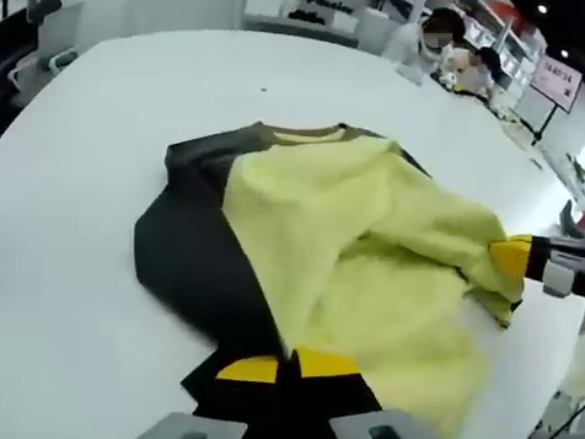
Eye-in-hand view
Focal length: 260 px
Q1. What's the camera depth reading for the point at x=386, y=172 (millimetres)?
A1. It's roughly 225 mm from the lens.

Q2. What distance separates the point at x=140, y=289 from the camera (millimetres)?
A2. I'd say 145 mm.

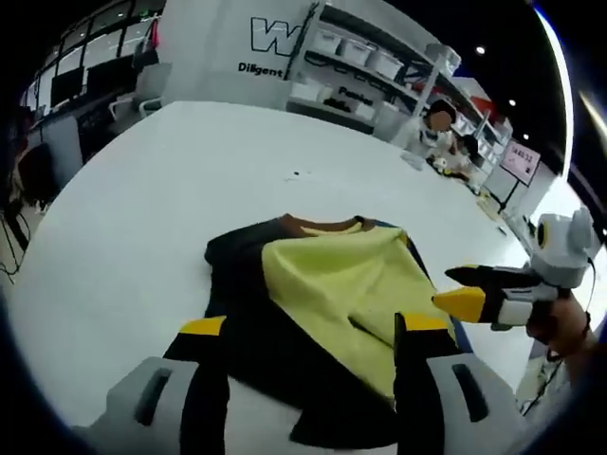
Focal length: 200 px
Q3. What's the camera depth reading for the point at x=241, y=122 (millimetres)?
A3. It's roughly 527 mm from the lens.

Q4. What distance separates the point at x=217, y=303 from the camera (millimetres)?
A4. I'd say 153 mm.

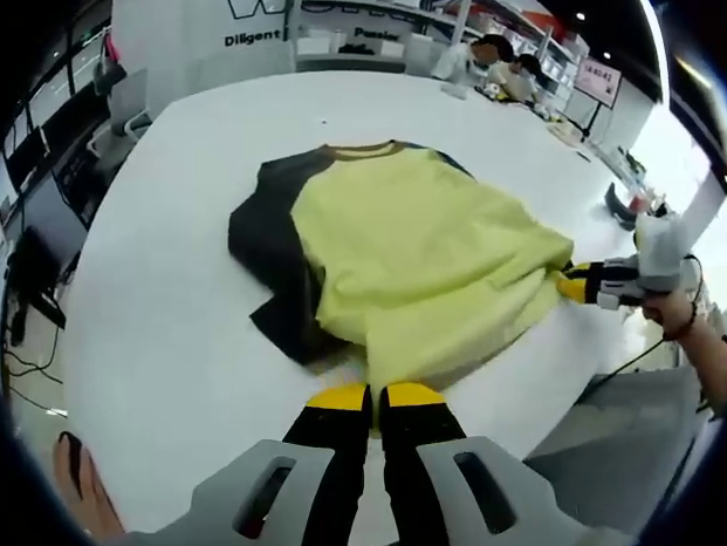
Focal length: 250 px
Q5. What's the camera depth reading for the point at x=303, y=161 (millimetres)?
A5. It's roughly 319 mm from the lens.

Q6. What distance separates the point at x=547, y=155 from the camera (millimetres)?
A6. I'd say 568 mm.

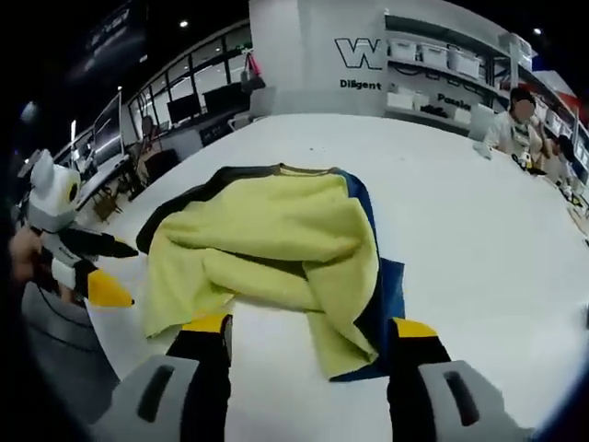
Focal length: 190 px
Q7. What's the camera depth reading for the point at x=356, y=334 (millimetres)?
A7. It's roughly 126 mm from the lens.

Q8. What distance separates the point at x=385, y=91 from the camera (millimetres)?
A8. I'd say 1406 mm.

